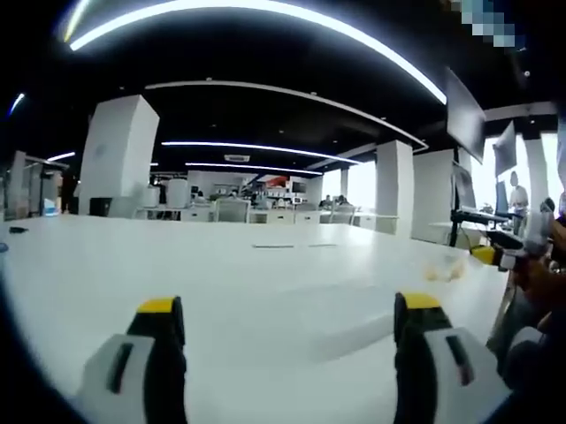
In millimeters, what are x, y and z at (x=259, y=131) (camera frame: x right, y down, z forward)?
(-635, -1879, 4033)

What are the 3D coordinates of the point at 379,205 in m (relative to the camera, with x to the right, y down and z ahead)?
(2.384, -0.162, 4.358)

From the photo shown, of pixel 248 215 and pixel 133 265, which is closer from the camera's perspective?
pixel 133 265

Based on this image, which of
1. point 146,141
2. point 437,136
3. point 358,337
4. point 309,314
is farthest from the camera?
point 437,136

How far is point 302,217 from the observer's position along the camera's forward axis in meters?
2.802

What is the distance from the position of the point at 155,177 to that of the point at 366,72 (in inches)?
224.98

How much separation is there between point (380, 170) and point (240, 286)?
16.104ft

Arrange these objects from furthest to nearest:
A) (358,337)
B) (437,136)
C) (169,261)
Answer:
(437,136) → (169,261) → (358,337)

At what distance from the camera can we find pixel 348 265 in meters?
0.418

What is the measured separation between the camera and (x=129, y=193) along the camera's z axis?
2.063m

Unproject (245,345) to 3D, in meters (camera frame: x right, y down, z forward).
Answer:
(-0.041, 0.132, 0.146)

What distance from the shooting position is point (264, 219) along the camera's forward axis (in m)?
2.662

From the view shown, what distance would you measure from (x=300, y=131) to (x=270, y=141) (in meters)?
0.965

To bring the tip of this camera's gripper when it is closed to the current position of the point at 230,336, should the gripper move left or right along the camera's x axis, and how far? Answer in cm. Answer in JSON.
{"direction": "left", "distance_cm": 5.6}

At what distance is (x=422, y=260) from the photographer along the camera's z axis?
419 mm

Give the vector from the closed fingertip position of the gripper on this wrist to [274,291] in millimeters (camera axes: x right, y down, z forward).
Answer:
(-17, 77, 152)

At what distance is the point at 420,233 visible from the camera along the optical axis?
155.49 inches

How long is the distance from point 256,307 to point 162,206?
8.782 ft

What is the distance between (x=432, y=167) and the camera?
366.7 cm

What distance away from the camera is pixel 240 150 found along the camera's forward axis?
15.491ft

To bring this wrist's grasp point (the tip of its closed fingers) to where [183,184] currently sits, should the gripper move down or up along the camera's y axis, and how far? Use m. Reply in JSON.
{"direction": "up", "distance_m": 0.425}

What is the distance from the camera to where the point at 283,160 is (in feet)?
17.010

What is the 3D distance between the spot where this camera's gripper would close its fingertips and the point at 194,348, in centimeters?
11.8

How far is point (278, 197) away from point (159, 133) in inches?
143.28

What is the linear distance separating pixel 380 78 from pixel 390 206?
2.982 meters

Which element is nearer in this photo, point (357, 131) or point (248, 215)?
point (248, 215)

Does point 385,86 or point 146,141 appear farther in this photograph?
point 146,141
